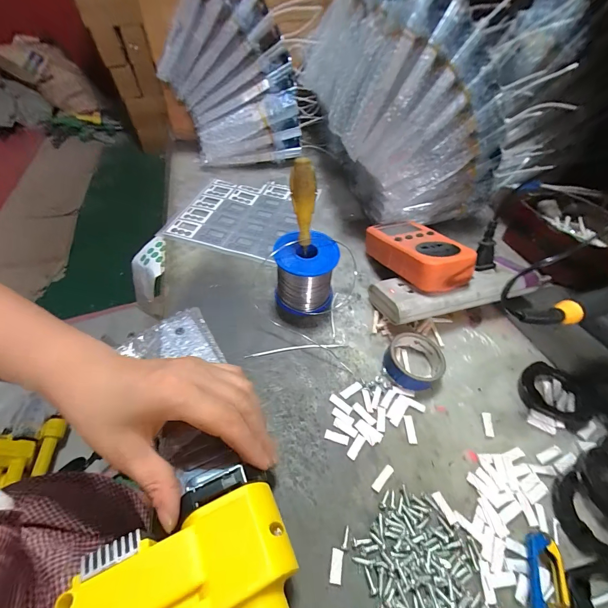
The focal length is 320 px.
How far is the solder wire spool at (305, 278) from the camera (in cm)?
33.2
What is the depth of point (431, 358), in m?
0.288
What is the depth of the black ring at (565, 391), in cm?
29.1
